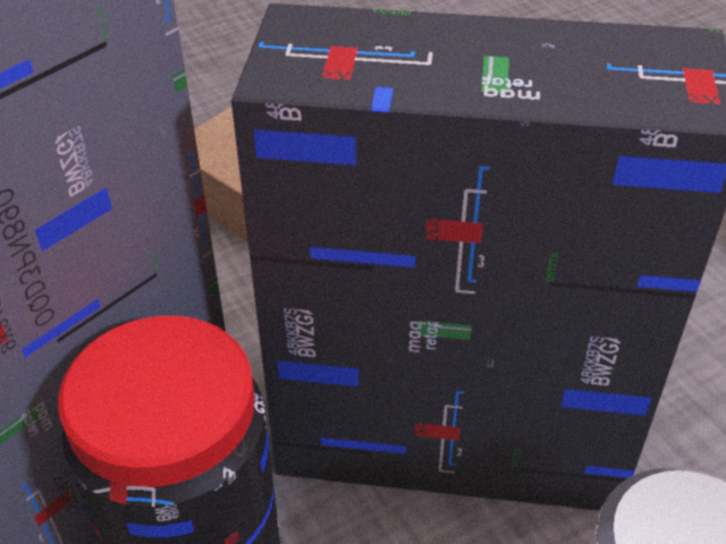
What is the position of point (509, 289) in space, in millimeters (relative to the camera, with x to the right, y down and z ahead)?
(51, 6, 334)

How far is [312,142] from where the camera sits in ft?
0.984

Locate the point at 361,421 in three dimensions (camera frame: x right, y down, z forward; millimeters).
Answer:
(-1, 62, 399)

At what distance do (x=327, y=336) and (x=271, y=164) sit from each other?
0.270ft

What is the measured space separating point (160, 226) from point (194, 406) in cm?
7.1

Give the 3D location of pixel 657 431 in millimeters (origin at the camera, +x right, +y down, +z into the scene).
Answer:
(139, 75, 454)

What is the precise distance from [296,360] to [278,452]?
0.066m

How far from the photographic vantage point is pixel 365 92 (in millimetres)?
294

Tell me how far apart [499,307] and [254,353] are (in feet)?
0.601

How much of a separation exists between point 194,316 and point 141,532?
9.6cm

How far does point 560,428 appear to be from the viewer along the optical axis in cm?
38.5

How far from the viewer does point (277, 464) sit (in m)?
0.430

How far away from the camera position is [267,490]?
351mm

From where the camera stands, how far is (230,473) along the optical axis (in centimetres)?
31.6

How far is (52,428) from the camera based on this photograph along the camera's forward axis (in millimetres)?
353

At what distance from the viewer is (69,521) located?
0.389 meters

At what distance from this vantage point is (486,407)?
1.253ft
